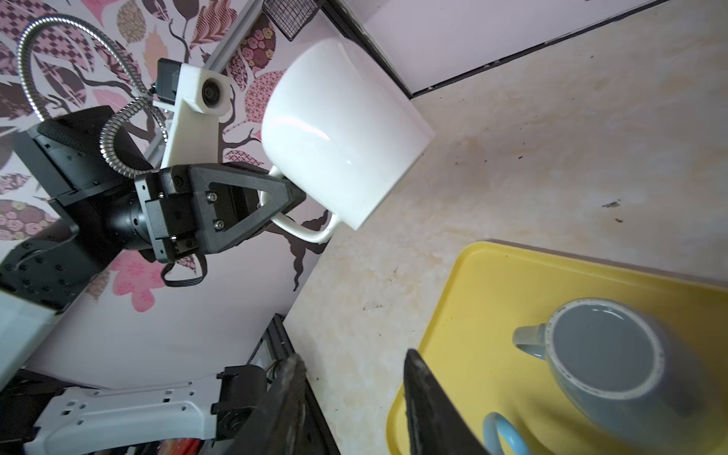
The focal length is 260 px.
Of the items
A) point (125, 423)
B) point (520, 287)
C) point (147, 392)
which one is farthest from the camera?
point (147, 392)

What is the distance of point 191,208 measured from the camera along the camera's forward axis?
19.7 cm

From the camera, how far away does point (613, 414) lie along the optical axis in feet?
0.501

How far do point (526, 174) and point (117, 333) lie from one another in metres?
0.858

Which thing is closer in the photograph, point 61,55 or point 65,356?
point 61,55

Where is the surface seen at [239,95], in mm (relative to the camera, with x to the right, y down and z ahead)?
(-305, -300, 609)

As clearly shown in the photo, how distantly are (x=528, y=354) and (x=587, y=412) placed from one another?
112mm

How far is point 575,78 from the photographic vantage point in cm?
38.8

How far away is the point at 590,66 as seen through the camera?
380mm

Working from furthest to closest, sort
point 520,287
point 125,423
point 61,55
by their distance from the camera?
point 61,55 → point 125,423 → point 520,287

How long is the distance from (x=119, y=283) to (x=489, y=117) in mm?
834

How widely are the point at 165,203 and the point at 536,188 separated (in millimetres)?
411

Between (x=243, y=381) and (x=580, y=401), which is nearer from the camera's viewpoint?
(x=580, y=401)

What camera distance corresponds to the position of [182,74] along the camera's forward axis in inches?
7.37

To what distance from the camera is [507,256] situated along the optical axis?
33.2 cm

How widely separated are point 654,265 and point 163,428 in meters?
0.578

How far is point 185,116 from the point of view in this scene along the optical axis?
0.647 ft

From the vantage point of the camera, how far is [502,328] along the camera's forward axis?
29.9cm

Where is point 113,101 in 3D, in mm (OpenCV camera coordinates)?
(-513, -240, 498)

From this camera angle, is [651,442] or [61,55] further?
[61,55]

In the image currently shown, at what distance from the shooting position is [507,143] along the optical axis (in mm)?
425

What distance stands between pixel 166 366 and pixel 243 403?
0.409 meters

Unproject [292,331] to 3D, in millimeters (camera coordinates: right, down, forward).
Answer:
(-177, 235, 631)
